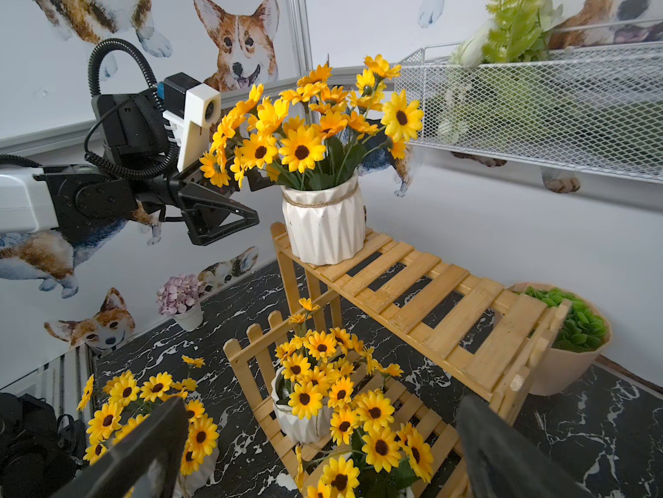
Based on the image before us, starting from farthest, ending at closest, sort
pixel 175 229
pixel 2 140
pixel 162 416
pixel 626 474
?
pixel 175 229
pixel 2 140
pixel 626 474
pixel 162 416

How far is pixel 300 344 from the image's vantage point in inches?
13.92

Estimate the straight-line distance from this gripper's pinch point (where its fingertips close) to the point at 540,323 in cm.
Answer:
20.5

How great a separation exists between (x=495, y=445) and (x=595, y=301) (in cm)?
55.8

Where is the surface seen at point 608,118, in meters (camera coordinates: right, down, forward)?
(0.287, -0.126, 0.300)

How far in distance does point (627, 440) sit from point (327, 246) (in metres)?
0.489

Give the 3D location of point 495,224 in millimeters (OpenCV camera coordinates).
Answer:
(316, -43, 549)

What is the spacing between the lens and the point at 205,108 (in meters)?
0.274

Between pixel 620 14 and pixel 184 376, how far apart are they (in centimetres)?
83.4

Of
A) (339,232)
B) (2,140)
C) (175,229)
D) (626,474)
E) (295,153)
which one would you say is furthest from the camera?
(175,229)

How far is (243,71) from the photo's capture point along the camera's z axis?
2.209 feet

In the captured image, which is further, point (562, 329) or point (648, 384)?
point (648, 384)

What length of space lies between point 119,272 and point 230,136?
59.6cm

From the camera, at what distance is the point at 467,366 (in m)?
0.198

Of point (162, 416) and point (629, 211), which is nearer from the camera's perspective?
point (162, 416)

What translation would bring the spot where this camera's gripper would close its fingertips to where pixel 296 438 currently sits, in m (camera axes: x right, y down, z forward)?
(-0.048, 0.202, 0.300)

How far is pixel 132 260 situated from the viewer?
64.9cm

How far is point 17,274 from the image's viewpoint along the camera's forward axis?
0.527 m

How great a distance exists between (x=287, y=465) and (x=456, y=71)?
55.8cm

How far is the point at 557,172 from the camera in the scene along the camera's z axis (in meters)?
0.448

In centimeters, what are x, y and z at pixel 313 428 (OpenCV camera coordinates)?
(-2.6, 23.4, 38.5)

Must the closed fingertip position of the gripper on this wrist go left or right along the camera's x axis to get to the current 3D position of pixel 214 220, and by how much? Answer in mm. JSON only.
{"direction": "left", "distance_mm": 129}

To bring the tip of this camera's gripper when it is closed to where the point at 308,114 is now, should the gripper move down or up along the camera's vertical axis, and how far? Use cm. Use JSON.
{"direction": "up", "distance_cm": 16.6}

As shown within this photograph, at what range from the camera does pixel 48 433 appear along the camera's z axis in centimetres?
36.9

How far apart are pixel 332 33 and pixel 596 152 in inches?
23.32

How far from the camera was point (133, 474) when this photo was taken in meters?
0.064

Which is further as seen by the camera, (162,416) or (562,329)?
(562,329)
